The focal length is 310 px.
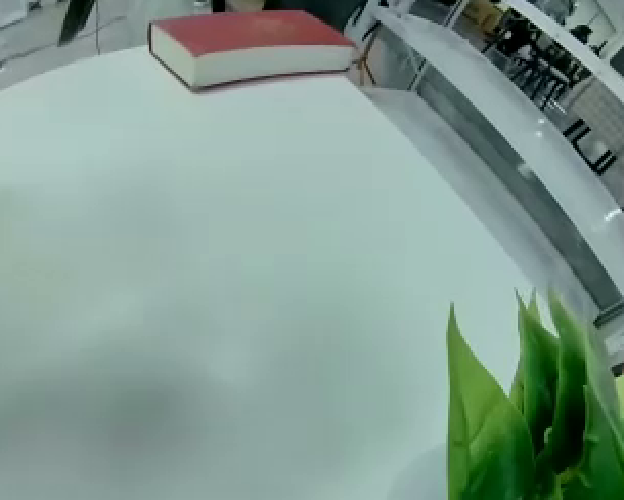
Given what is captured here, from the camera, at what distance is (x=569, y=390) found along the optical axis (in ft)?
0.234

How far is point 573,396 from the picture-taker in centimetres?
7.0

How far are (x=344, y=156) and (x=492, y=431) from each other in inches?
14.55

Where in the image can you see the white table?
[152, 236]

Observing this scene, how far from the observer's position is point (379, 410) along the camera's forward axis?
8.44 inches

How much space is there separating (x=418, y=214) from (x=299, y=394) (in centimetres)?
25.3

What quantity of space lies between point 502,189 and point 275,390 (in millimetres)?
1912

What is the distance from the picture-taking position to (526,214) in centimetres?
159.5

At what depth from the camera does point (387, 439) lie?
0.200 meters

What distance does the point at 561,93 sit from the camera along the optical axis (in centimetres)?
273.0

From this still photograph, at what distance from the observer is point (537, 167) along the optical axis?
99.5 centimetres

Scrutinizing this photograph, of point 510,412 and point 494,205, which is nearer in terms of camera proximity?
point 510,412

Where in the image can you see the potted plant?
[602,433]

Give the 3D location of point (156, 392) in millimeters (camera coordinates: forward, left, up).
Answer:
(205, 112, -87)

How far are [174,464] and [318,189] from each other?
28.1 cm

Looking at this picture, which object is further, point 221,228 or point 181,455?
point 221,228

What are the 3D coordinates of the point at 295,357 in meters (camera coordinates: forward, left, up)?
(0.235, 0.015, -0.079)

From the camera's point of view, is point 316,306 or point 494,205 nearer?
point 316,306

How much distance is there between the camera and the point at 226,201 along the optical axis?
321 millimetres
